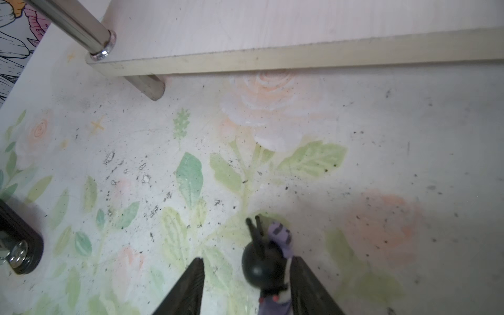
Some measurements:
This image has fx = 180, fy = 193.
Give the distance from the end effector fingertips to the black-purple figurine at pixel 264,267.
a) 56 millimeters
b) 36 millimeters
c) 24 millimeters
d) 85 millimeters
c
